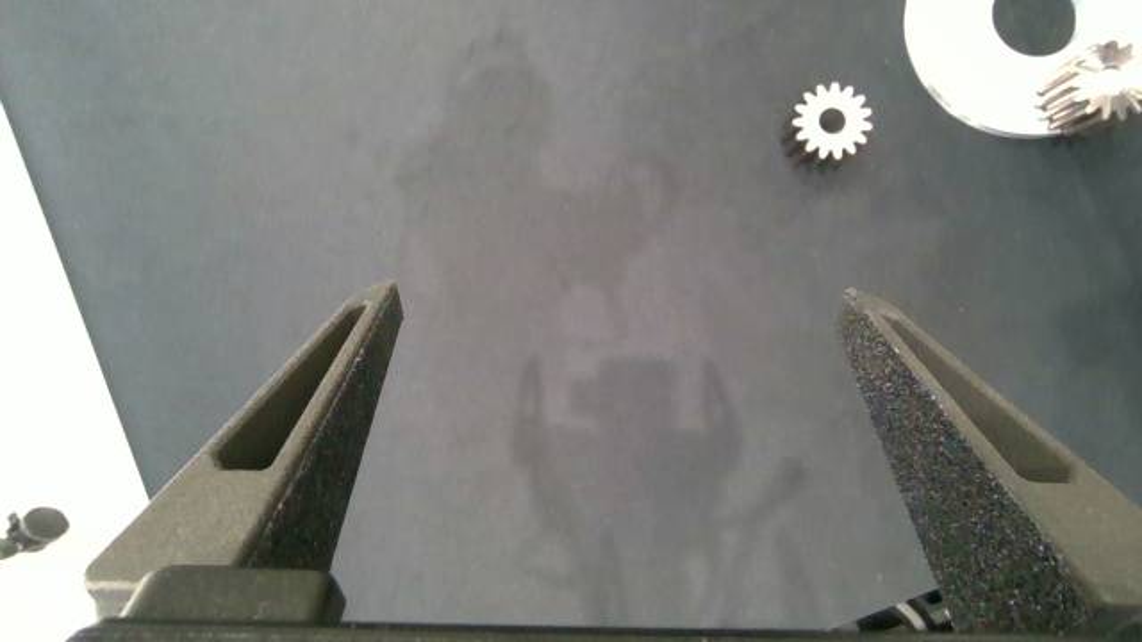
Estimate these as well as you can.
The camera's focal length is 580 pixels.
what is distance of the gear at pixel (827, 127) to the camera 33.0 centimeters
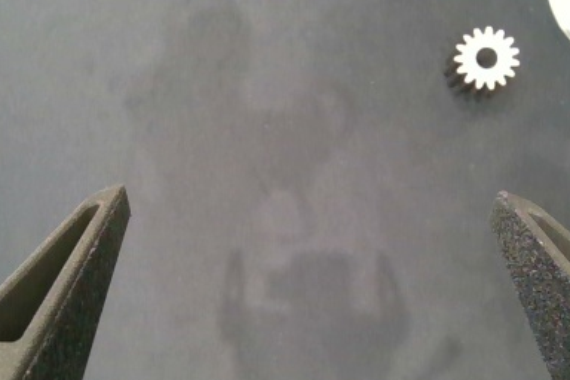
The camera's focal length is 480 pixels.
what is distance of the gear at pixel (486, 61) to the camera 33.1 centimeters
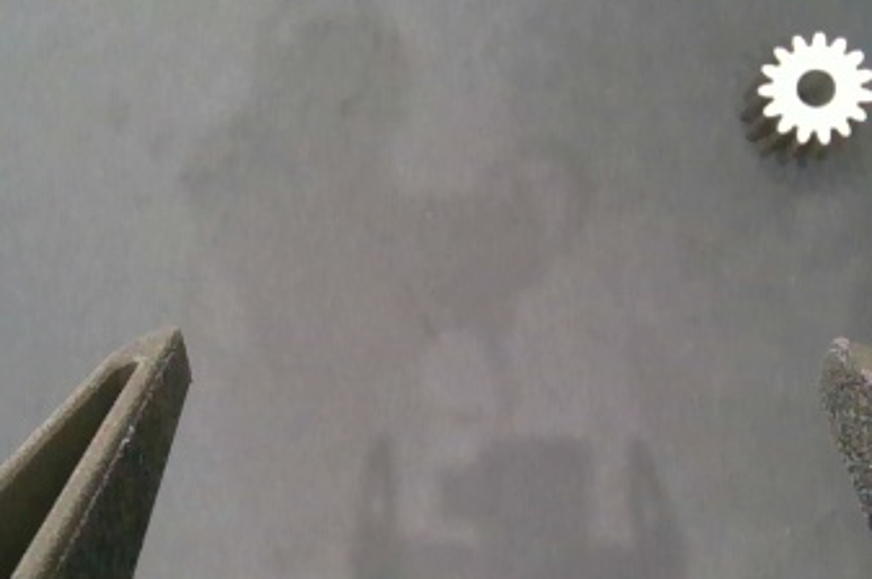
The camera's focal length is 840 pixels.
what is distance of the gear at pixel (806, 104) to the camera 33.0 centimeters
